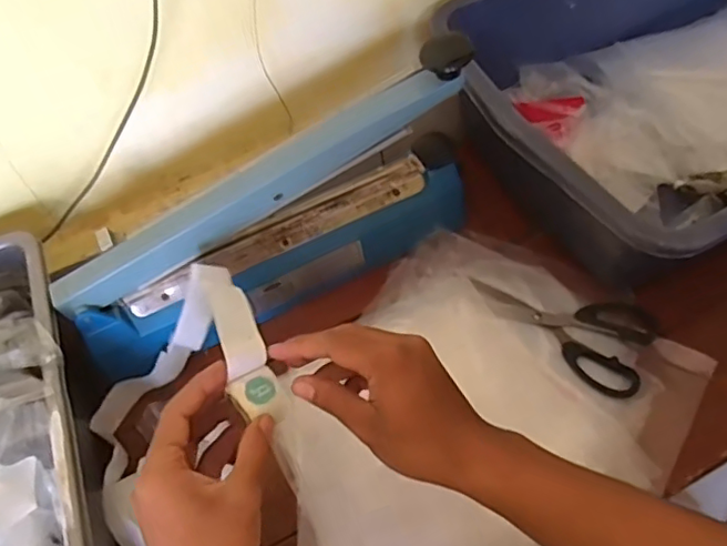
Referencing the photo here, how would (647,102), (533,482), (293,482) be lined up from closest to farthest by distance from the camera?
(533,482)
(293,482)
(647,102)

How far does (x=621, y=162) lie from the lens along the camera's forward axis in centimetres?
68.5

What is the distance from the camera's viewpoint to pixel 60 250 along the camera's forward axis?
0.652 meters

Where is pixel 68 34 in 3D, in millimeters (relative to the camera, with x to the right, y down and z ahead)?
(-272, -219, 581)

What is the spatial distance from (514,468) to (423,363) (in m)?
0.087

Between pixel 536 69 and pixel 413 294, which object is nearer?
pixel 413 294

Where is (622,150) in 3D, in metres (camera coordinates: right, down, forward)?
(0.282, -0.133, 0.685)

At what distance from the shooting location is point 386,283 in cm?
63.9

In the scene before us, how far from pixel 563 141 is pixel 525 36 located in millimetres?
133

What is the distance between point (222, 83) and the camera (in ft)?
2.080

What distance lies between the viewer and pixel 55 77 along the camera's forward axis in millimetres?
594

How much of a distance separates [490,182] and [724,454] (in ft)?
1.114

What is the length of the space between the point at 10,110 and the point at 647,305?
2.068ft

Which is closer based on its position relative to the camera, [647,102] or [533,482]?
[533,482]

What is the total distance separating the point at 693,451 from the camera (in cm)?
53.4

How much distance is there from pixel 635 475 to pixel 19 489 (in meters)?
0.470

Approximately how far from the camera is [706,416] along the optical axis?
54.8 cm

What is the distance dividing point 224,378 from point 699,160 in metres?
0.565

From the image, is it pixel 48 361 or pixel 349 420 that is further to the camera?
pixel 48 361

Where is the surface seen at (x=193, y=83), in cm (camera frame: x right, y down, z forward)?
(-16.8, -18.6, 62.0)

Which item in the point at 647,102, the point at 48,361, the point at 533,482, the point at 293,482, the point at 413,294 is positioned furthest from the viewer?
the point at 647,102

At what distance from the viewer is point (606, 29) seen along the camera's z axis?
77.2 cm

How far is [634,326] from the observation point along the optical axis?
592mm
